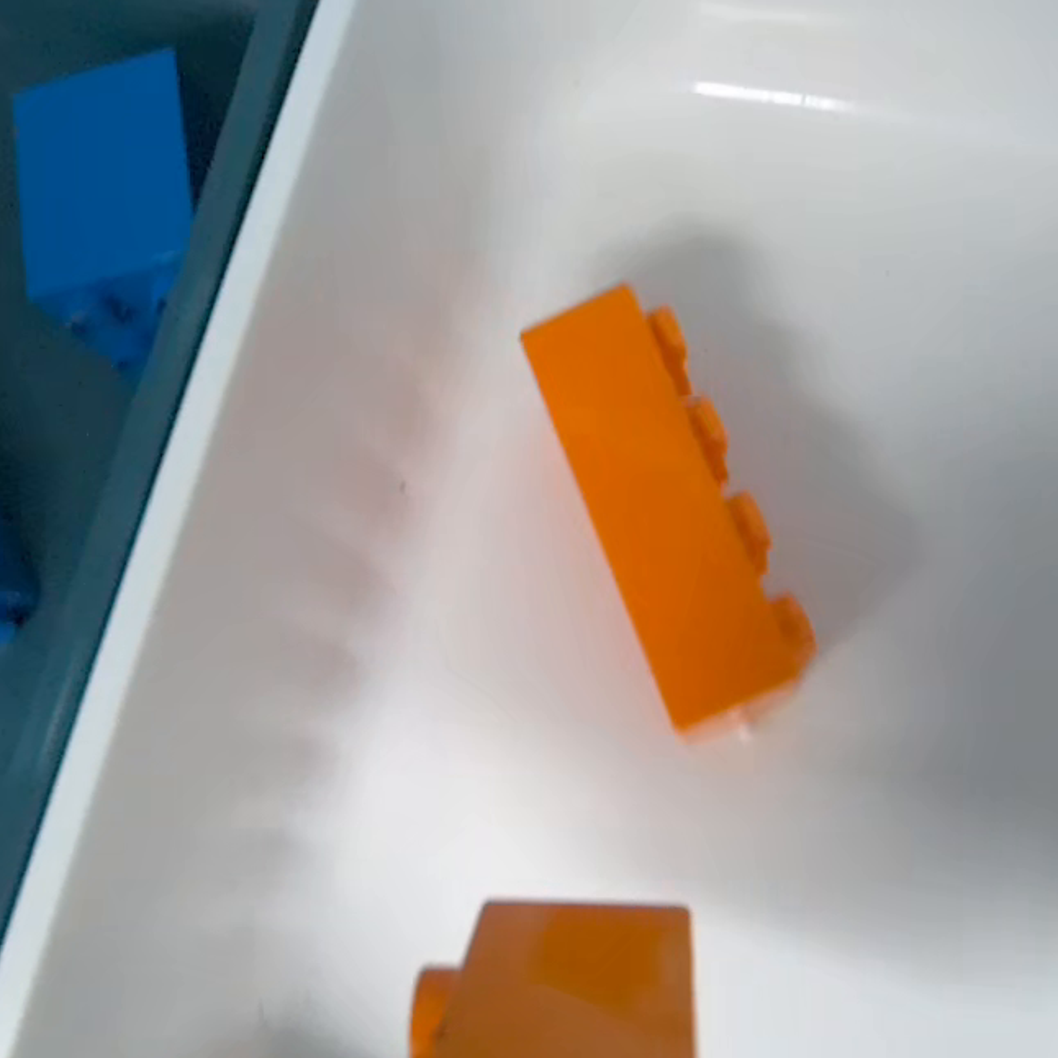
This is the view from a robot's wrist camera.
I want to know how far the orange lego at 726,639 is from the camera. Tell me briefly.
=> Estimated at 0.159 metres.
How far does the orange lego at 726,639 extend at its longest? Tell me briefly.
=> Roughly 0.062 metres.
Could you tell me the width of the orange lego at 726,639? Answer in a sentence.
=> I'd say 0.020 metres.
